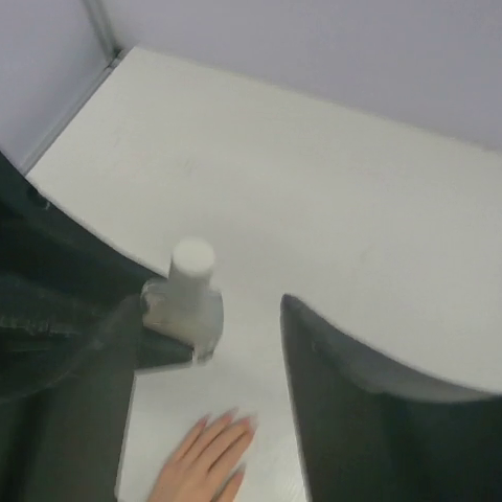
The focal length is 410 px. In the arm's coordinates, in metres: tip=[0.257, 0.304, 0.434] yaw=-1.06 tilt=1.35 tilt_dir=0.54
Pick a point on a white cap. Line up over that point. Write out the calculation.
White cap: pixel (194, 256)
Spot straight below the gripper: (211, 307)
Error right in the image ≈ -0.005 m
Error up in the image ≈ 0.012 m
Image right, in the arm's axes = (cos(yaw), sin(yaw)) = (cos(-1.06), sin(-1.06)) = (0.489, -0.872)
Image up, in the arm's axes = (-sin(yaw), cos(yaw)) = (0.872, 0.489)
Move = error right · image right + error up · image up = -0.005 · (0.489, -0.872) + 0.012 · (0.872, 0.489) = (0.008, 0.010) m
New position = tip + move = (0.257, 0.304) + (0.008, 0.010) = (0.265, 0.314) m
Length of the move = √(0.008² + 0.010²) = 0.013 m
Lined up to begin with (within 0.02 m)? 0.013 < 0.02, so yes
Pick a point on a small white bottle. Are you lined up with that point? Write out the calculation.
Small white bottle: pixel (184, 307)
Spot straight below the gripper: (211, 307)
Error right in the image ≈ -0.011 m
Error up in the image ≈ 0.001 m
Image right, in the arm's axes = (cos(yaw), sin(yaw)) = (cos(-1.06), sin(-1.06)) = (0.489, -0.872)
Image up, in the arm's axes = (-sin(yaw), cos(yaw)) = (0.872, 0.489)
Move = error right · image right + error up · image up = -0.011 · (0.489, -0.872) + 0.001 · (0.872, 0.489) = (-0.005, 0.010) m
New position = tip + move = (0.257, 0.304) + (-0.005, 0.010) = (0.252, 0.314) m
Length of the move = √((-0.005)² + 0.010²) = 0.011 m
Lined up (within 0.02 m)? 0.011 < 0.02, so yes
